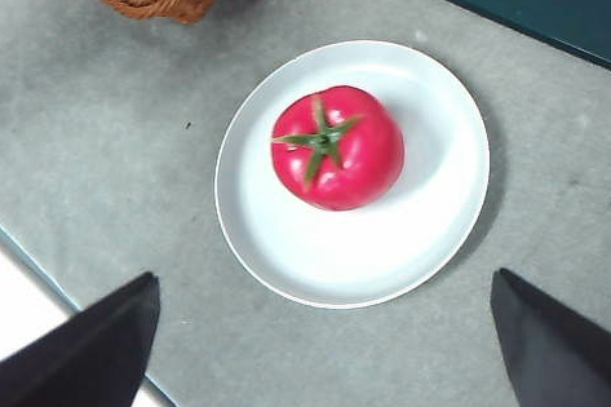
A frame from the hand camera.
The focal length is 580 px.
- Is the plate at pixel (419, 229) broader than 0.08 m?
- yes
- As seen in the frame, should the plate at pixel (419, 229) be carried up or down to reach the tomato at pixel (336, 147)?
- up
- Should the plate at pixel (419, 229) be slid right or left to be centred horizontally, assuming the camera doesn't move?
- left
